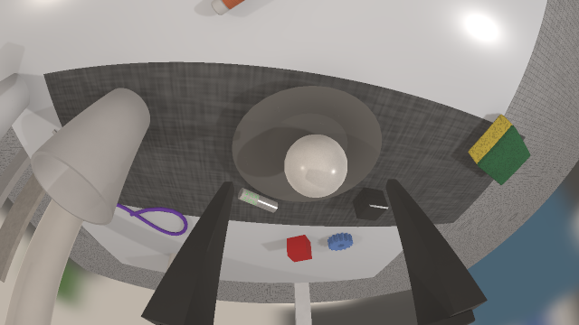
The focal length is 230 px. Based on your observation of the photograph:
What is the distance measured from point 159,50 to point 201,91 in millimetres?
53

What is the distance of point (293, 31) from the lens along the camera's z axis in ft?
0.503

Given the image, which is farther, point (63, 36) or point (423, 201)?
point (423, 201)

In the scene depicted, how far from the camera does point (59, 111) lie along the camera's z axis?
0.574 ft

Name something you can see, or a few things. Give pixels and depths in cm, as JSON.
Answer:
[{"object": "cup", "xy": [93, 156], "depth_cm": 11.3}, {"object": "ball", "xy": [316, 165], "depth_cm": 17.7}, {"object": "plate", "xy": [296, 121], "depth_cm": 20.6}, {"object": "gear", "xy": [340, 241], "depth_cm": 35.2}, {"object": "sponge", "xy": [499, 151], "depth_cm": 20.2}, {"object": "battery", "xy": [257, 199], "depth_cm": 27.1}]

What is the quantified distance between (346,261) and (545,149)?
2627 mm

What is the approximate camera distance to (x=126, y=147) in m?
0.150

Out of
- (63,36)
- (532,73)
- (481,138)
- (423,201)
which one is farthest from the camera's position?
(532,73)

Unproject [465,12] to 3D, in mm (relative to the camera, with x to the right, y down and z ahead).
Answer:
(154, -132, 128)

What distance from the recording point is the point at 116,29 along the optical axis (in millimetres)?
133

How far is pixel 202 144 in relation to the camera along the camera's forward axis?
225 millimetres

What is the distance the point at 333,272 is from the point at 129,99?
522 millimetres

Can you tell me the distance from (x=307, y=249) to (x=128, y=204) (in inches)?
11.63

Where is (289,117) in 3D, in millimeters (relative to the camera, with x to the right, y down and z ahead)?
(0, -40, 203)

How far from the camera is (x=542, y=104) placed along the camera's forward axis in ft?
3.127

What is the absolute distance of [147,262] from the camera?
0.473 meters

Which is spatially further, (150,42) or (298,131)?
(298,131)

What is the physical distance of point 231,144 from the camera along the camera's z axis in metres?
0.227
